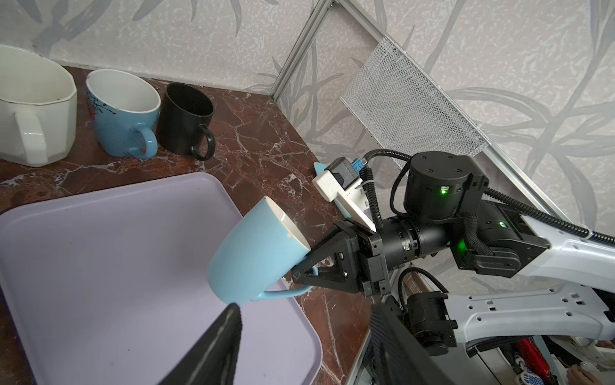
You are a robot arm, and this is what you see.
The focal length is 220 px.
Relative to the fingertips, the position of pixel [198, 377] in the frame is lower.
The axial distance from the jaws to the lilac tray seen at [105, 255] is 5.9 inches.
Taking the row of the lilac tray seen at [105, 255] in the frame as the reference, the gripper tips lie below it.
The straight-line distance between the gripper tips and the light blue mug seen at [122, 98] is 16.3 inches.
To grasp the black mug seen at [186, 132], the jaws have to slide left.
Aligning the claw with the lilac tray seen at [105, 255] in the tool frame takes 9.9 inches left and 4.0 inches down.
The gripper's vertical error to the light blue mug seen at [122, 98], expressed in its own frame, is 2.3 inches up.
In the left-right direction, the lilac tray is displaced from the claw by 9.9 inches left.
